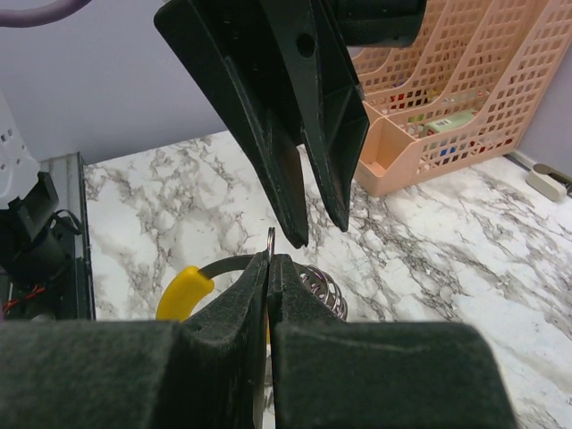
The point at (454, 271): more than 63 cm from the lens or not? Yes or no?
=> no
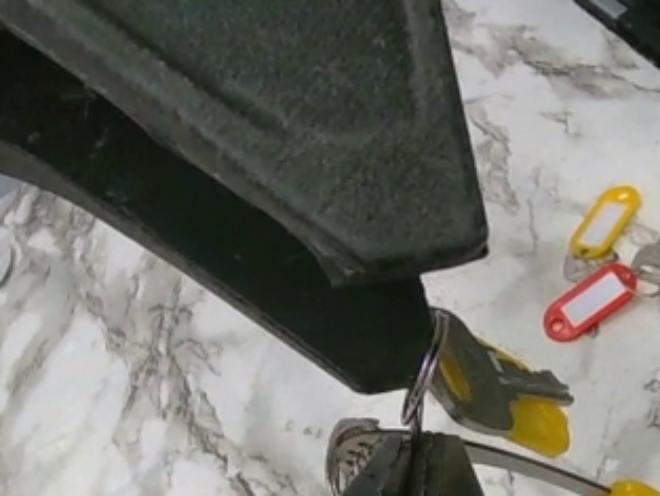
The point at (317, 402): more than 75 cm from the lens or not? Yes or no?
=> no
